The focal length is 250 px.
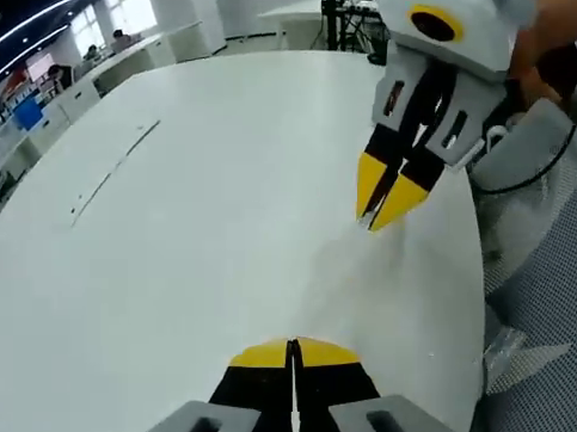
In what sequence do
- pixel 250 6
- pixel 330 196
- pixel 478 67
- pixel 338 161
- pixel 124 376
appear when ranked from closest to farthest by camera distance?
pixel 478 67 → pixel 124 376 → pixel 330 196 → pixel 338 161 → pixel 250 6

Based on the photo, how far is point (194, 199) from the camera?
30.8 centimetres

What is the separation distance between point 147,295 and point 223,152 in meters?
0.23

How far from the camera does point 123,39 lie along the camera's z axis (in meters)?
2.81

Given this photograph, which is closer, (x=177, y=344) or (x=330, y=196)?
(x=177, y=344)

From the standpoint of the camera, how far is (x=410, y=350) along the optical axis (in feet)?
0.56

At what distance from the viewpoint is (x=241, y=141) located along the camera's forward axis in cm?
37.7

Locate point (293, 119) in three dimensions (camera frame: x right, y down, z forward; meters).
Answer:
(0.008, -0.160, 0.400)

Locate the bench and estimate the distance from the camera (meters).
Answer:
(173,245), 0.267 meters

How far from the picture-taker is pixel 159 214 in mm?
300

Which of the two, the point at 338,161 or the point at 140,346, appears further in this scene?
the point at 338,161

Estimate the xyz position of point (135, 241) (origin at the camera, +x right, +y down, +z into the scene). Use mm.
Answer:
(-193, 31, 277)

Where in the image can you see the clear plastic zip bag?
(338, 281)

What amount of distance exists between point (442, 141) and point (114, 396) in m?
0.35

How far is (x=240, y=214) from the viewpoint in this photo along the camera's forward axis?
28.5 cm

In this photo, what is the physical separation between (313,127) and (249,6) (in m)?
4.77

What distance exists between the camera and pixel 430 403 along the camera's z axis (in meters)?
0.14

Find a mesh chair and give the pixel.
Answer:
[568,340]

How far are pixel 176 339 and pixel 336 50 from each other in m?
1.02

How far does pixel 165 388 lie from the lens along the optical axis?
0.551ft
